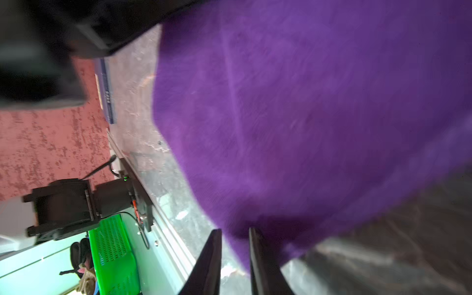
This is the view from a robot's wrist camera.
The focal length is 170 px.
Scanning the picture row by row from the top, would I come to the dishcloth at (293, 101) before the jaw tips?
Yes
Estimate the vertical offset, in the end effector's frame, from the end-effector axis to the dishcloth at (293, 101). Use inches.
Up by 2.8in
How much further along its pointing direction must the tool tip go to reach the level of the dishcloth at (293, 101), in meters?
0.008m
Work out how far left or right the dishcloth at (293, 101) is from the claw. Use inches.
Right by 1.0in
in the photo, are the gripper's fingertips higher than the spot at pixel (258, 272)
Yes
